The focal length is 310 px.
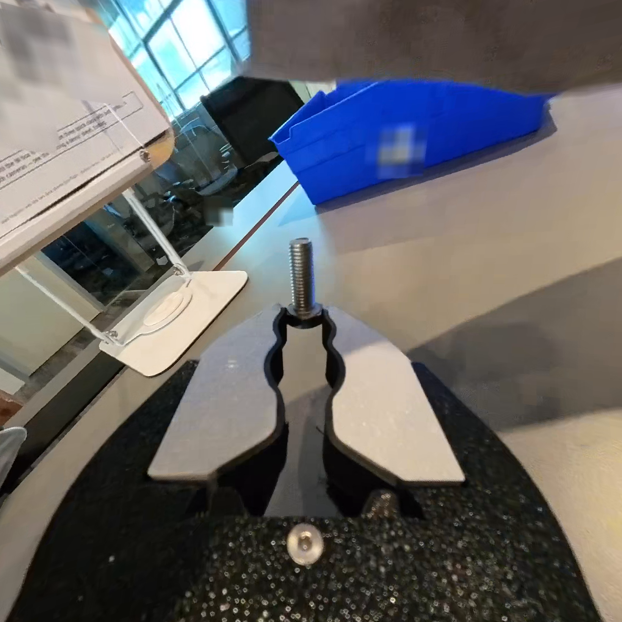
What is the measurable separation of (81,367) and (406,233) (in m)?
0.454

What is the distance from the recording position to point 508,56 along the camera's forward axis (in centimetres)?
9.7

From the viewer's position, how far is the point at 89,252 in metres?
3.316

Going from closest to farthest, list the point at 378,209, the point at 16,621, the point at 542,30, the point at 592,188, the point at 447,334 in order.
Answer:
the point at 16,621, the point at 542,30, the point at 447,334, the point at 592,188, the point at 378,209

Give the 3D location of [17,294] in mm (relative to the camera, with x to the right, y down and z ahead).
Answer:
(-2765, -142, 2803)

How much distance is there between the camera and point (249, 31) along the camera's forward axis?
0.093m

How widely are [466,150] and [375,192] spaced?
4.08 inches

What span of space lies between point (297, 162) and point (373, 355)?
380mm

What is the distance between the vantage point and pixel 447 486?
61 millimetres

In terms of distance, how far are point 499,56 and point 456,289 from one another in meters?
0.142

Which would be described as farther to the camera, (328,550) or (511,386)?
(511,386)

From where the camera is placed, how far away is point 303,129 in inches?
14.84

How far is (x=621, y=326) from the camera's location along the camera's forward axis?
0.152 meters

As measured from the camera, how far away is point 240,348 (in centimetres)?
9.9

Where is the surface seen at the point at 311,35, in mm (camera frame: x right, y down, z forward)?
(0, -77, 92)

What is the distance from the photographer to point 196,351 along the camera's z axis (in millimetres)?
309

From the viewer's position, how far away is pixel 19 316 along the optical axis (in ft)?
9.211

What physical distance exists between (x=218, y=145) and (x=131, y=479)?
4022 millimetres

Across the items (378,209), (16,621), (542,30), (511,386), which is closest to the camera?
(16,621)

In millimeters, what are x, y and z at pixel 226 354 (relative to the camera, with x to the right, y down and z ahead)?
(-27, 14, 96)

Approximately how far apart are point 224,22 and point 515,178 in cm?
529.3

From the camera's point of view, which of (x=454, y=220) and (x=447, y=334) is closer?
(x=447, y=334)

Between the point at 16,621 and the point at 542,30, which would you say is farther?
the point at 542,30
